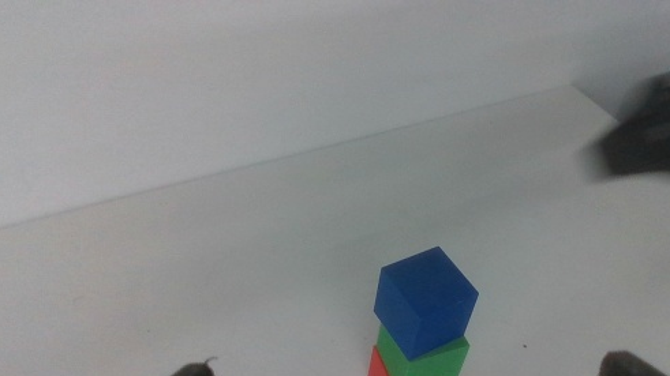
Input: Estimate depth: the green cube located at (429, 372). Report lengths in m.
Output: 0.463 metres
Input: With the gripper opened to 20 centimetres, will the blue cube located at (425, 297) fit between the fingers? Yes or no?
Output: yes
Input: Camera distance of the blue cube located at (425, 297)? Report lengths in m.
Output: 0.432 metres
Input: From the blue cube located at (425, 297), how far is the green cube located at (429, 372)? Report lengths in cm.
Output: 6.7 centimetres
